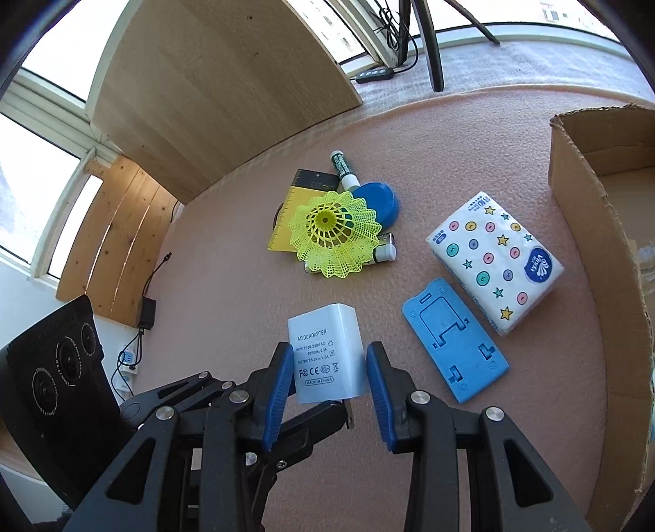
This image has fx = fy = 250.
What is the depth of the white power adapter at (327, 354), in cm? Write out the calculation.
Physical size ≈ 4.5 cm
Opposite edges: (321, 307), (333, 400)
Size in the image = sqrt((333 - 321)^2 + (400 - 307)^2) = 94 px
Depth = focal length * physical size / size in the image = 250 * 4.5 / 94 = 12.0 cm
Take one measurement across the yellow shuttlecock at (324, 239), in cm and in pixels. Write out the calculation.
Physical size ≈ 6.3 cm
Opposite edges: (297, 251), (375, 217)
Size in the image = sqrt((375 - 297)^2 + (251 - 217)^2) = 85 px
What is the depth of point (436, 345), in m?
0.144
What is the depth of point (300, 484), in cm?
16.3
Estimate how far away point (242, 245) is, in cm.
32.3
